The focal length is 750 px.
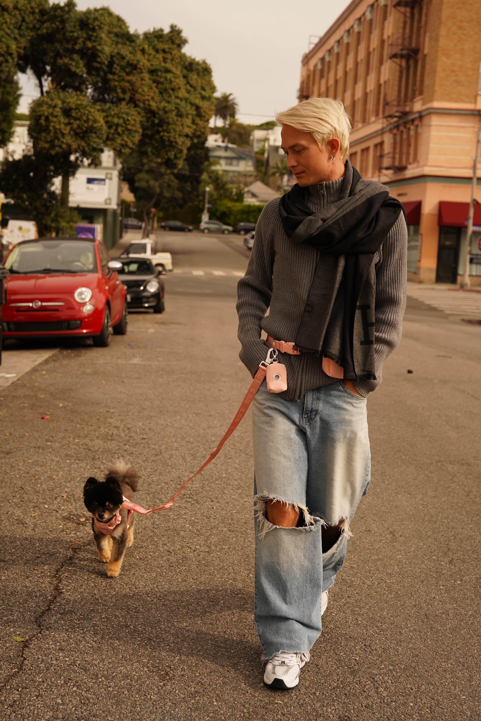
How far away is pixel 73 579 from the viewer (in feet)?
12.4

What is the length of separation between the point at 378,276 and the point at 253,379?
2.05 feet

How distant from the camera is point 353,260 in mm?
2732

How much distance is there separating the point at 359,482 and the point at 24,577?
1861 millimetres

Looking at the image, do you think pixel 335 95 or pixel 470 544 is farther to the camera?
pixel 335 95

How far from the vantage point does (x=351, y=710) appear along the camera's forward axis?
8.93 ft

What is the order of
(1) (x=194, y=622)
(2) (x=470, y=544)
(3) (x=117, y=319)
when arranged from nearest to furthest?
(1) (x=194, y=622)
(2) (x=470, y=544)
(3) (x=117, y=319)

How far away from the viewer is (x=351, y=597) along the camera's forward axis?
372cm

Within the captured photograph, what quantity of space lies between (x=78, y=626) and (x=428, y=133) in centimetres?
4185

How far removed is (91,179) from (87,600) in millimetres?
45427

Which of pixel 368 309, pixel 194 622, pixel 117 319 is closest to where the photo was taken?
pixel 368 309

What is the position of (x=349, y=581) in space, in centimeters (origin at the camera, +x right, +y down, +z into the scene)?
(57, 116, 392)

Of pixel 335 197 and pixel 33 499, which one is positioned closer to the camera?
pixel 335 197

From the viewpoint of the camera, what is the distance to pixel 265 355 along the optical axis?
9.44 ft

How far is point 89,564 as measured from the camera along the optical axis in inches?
156

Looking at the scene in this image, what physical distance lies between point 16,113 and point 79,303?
41.6 metres

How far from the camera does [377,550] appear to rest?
438cm

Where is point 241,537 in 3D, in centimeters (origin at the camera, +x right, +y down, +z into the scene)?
(1, 105, 443)

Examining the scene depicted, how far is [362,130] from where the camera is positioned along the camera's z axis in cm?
5459

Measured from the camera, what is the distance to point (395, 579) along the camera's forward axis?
396 centimetres

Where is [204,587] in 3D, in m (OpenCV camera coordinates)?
(-0.18, 1.13, 3.72)

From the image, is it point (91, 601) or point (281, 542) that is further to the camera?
point (91, 601)

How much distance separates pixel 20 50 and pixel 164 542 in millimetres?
29189
